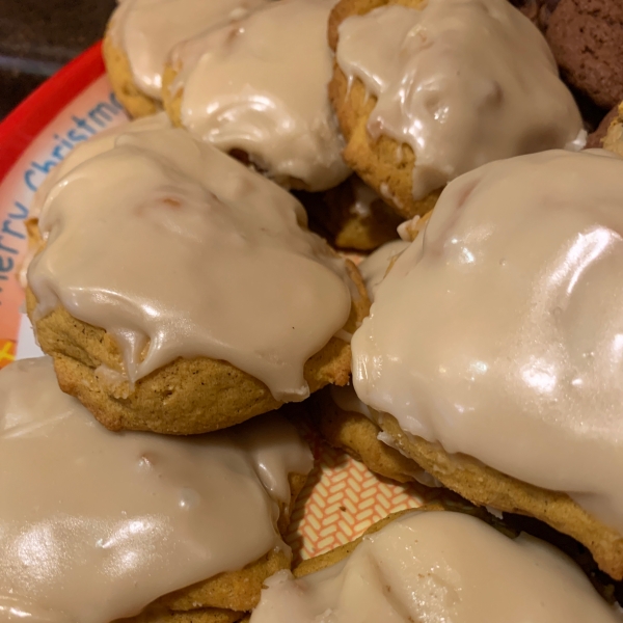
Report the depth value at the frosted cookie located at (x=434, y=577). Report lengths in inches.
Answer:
7.4 inches
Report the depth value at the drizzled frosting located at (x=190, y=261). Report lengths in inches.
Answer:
7.9 inches
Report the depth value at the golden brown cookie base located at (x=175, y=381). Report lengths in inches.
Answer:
7.8 inches
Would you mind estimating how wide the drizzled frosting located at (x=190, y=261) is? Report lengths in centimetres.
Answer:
6.7 centimetres
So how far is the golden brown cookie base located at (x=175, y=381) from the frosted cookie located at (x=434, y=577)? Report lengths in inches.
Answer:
2.5 inches
